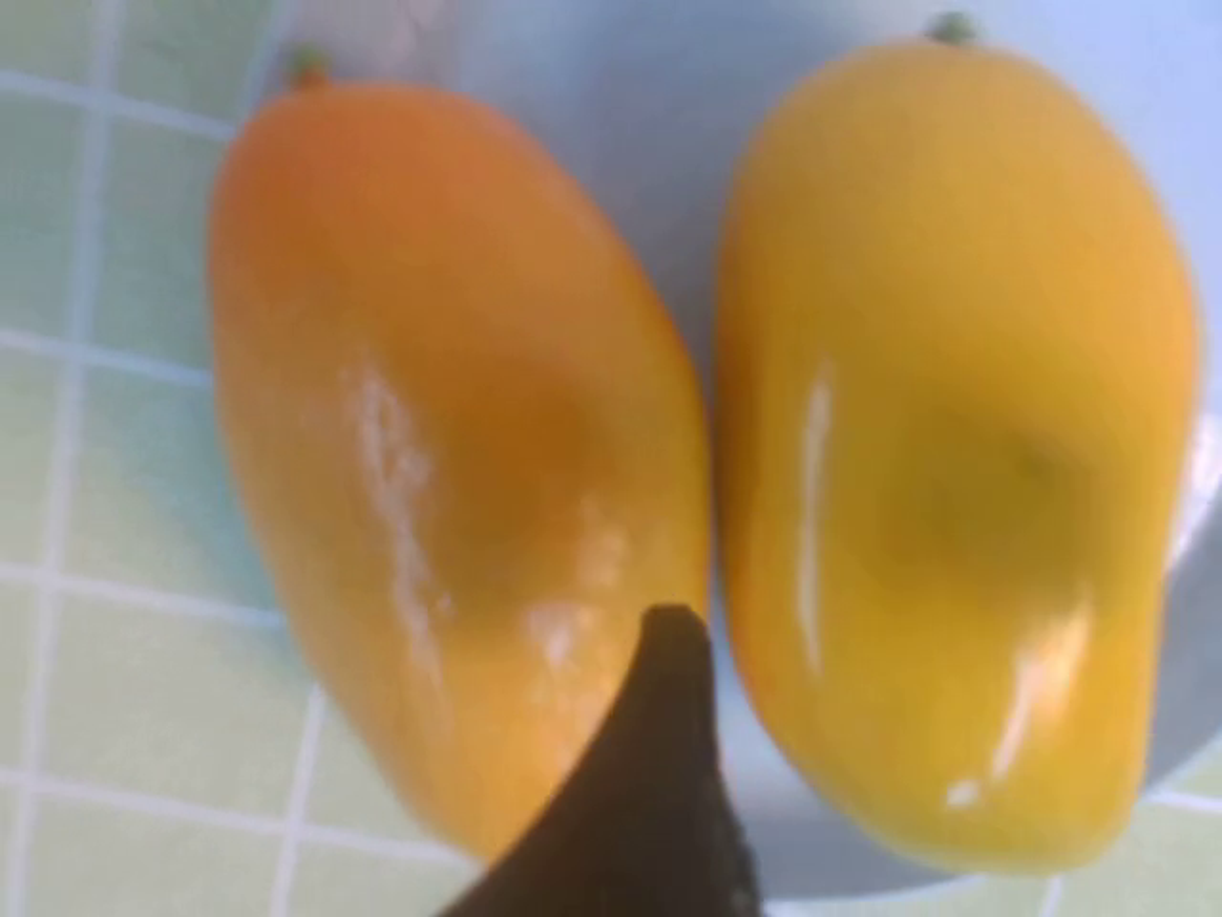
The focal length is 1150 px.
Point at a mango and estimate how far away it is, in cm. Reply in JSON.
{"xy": [461, 409], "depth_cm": 14.9}
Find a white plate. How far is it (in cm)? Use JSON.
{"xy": [646, 94], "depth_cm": 19.5}
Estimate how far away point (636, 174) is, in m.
0.20
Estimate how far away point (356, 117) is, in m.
0.15
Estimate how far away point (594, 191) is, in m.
0.20
